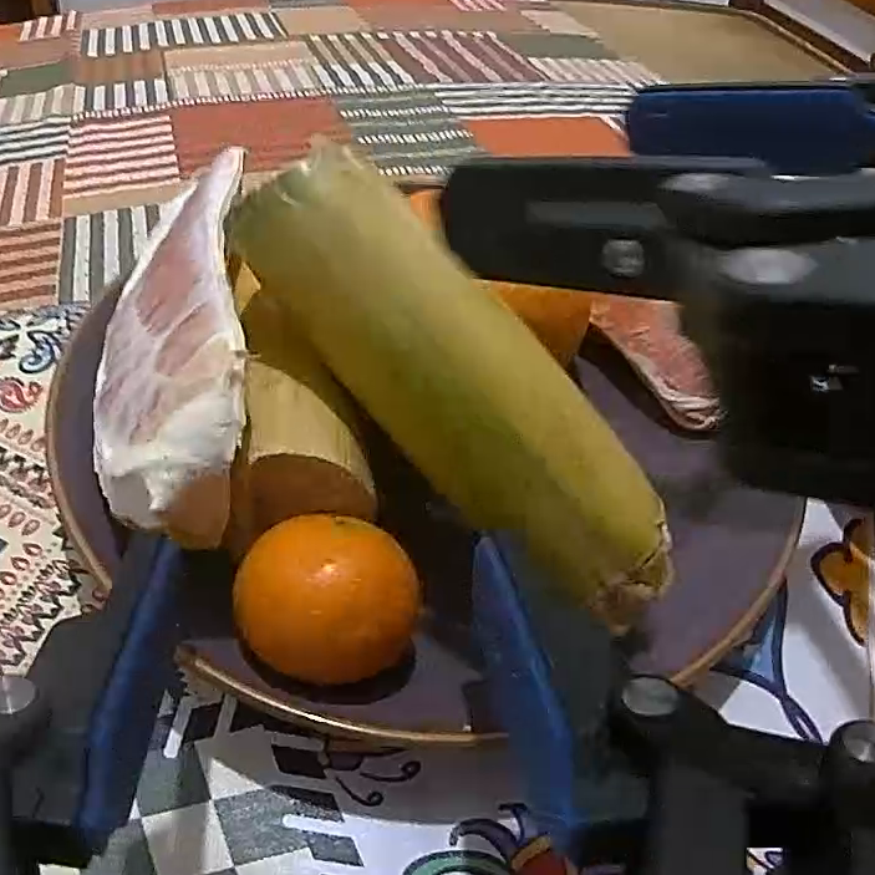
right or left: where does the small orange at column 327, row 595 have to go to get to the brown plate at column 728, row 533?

right

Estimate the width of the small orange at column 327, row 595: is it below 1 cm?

no

